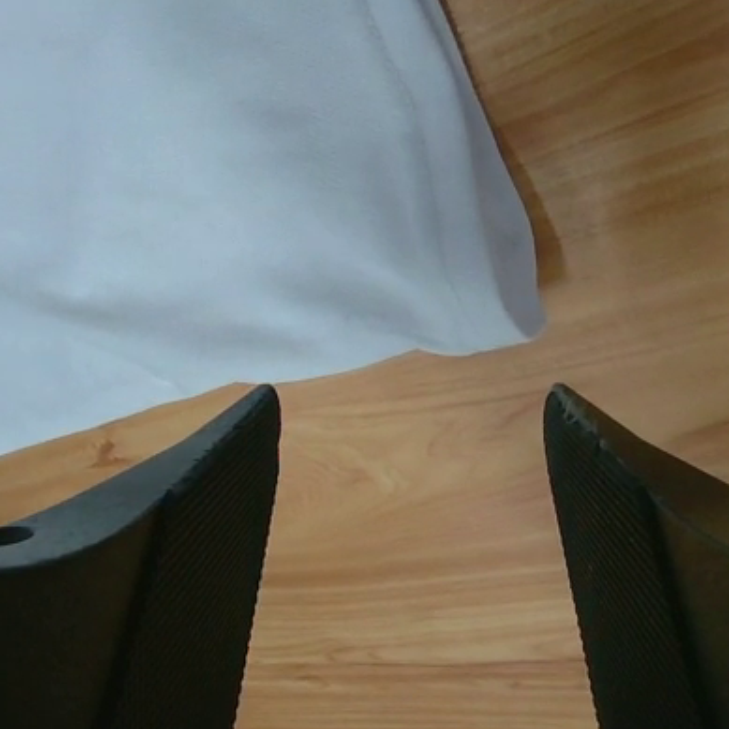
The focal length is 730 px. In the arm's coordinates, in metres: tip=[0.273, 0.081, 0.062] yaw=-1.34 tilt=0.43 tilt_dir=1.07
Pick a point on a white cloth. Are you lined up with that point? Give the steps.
White cloth: pixel (162, 150)
Going straight down, the gripper lands at: (461, 317)
Offset right in the image: about -0.087 m
Offset up in the image: about 0.028 m
Image right, in the arm's axes = (cos(yaw), sin(yaw)) = (cos(-1.34), sin(-1.34)) = (0.229, -0.973)
Image up, in the arm's axes = (-sin(yaw), cos(yaw)) = (0.973, 0.229)
Move = offset right * image right + offset up * image up = -0.087 * (0.229, -0.973) + 0.028 * (0.973, 0.229) = (0.007, 0.091) m
Goal = tip + move = (0.273, 0.081) + (0.007, 0.091) = (0.280, 0.172) m
Length of the move = sqrt(0.007^2 + 0.091^2) = 0.091 m
Lined up (within 0.02 m)? 0.091 >= 0.02, so no
